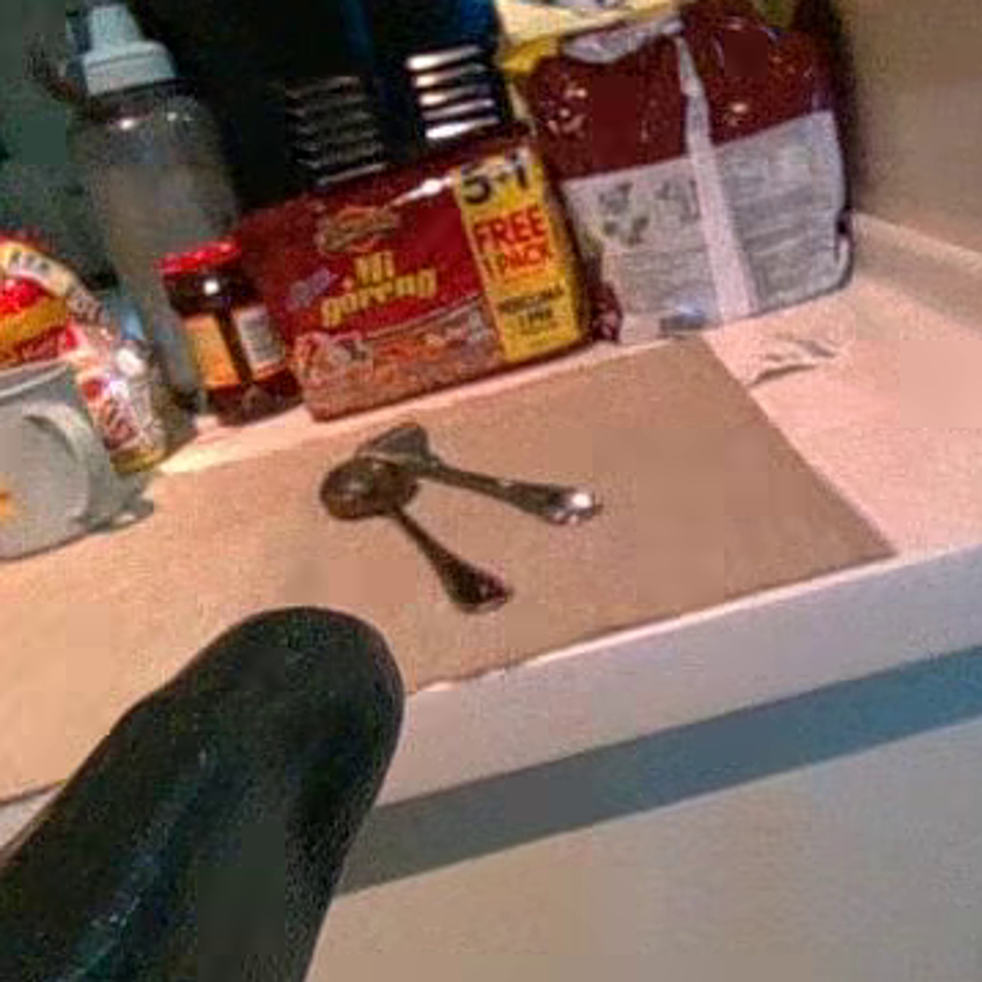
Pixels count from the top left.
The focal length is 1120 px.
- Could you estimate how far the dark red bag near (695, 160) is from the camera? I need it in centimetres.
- 61.2 centimetres
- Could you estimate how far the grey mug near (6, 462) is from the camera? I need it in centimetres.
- 53.9 centimetres
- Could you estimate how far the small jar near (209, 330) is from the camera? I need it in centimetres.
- 69.3 centimetres
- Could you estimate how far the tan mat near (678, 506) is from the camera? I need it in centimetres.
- 41.8 centimetres
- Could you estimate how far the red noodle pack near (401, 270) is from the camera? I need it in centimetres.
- 63.7 centimetres
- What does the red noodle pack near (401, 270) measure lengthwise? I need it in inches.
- 6.9 inches
